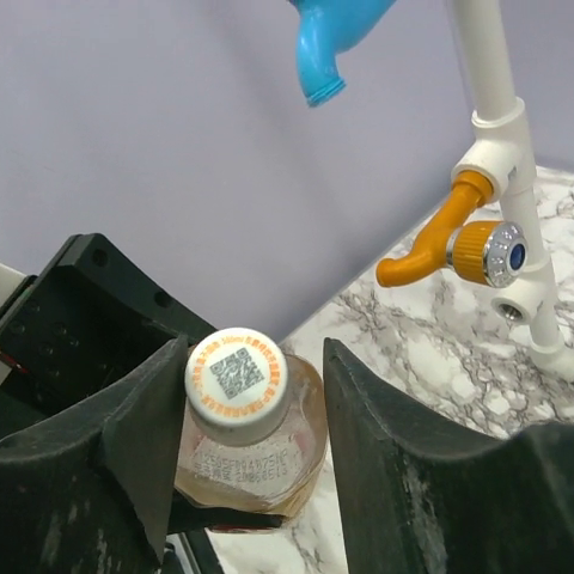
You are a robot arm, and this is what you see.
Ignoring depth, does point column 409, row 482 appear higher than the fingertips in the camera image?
no
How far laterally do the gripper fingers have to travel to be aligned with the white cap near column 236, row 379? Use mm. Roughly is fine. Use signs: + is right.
-6
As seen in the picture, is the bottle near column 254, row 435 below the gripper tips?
yes
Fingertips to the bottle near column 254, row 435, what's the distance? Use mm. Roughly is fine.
26
